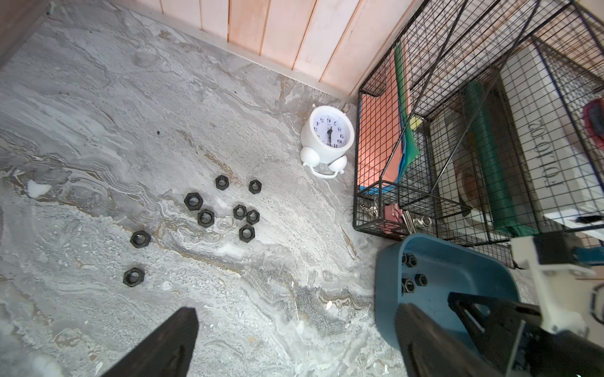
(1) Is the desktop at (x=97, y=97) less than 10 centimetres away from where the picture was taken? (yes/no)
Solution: no
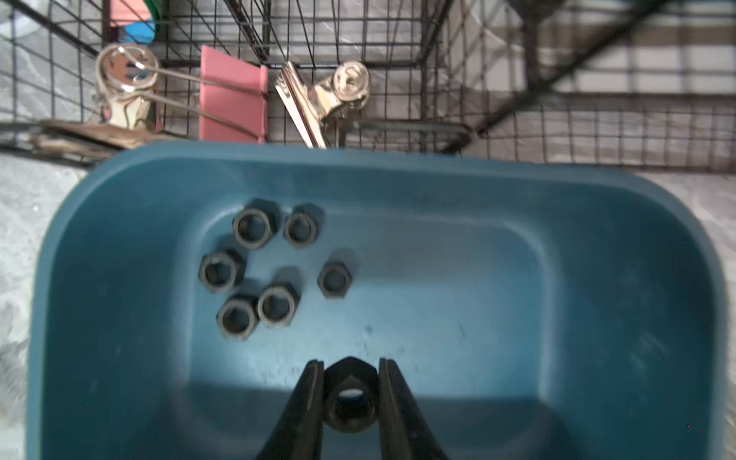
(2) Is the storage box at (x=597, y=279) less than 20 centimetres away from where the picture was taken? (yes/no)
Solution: yes
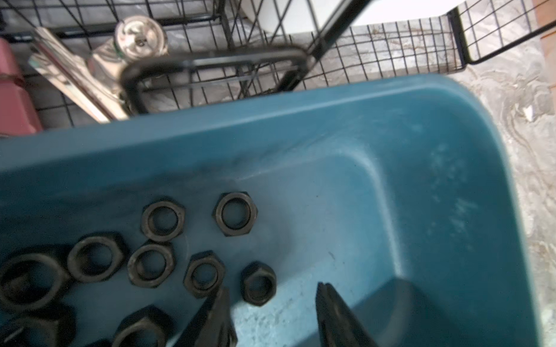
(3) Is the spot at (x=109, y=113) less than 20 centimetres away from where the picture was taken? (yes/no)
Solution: yes
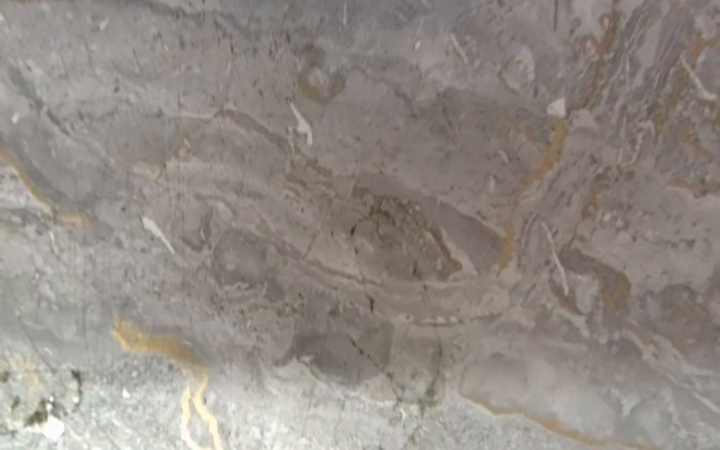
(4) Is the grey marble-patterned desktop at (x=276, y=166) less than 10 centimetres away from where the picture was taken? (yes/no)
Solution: no
